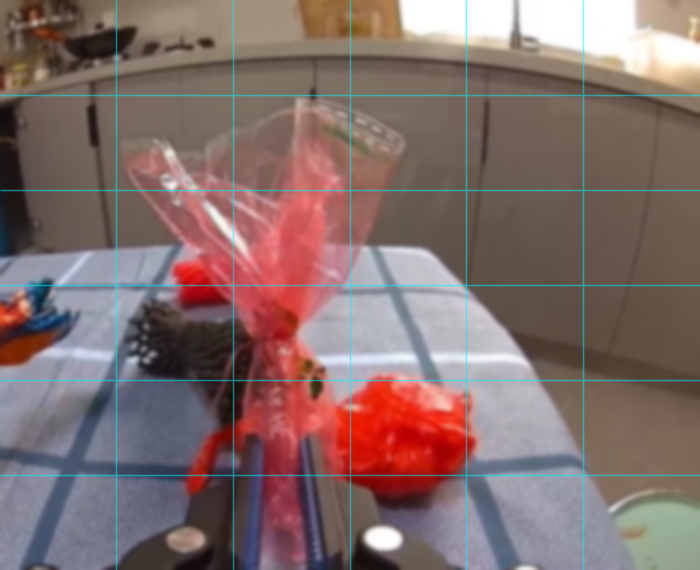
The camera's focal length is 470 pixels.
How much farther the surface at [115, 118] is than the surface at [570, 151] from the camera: 14.3 inches.
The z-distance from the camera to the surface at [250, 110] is 47.9 inches.
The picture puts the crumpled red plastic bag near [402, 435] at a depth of 8.0 inches.
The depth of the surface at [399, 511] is 8.0 inches.
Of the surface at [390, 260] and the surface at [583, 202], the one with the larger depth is the surface at [583, 202].
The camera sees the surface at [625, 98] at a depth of 35.3 inches.
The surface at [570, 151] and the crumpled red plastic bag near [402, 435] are 39.8 inches apart.
